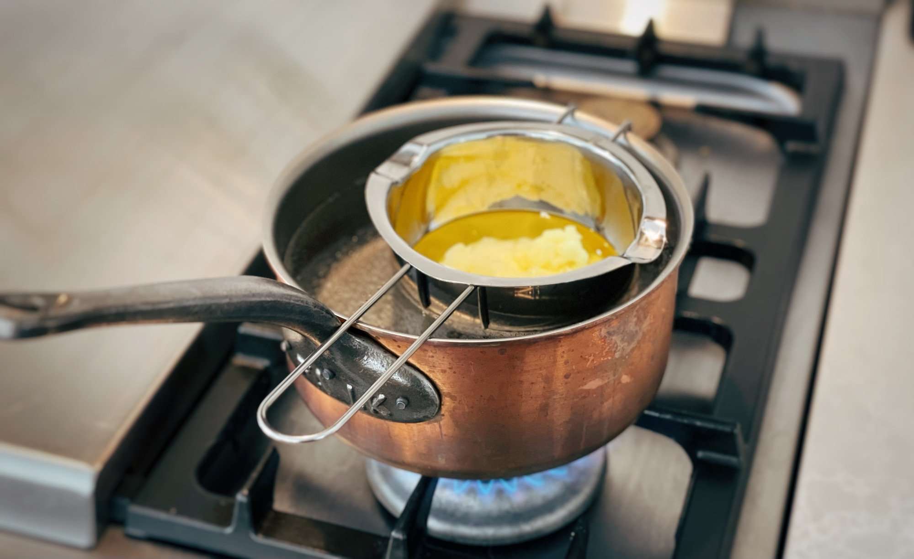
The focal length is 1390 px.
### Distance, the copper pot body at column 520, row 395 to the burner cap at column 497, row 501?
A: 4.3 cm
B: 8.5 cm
B

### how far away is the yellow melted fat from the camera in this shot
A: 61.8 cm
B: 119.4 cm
A

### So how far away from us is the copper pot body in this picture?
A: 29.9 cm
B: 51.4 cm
B

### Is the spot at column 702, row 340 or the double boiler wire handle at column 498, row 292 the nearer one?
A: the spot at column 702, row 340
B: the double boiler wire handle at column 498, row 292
B

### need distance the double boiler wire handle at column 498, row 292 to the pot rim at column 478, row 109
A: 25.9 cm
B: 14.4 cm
B

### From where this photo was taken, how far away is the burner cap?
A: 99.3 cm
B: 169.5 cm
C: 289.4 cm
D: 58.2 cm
D

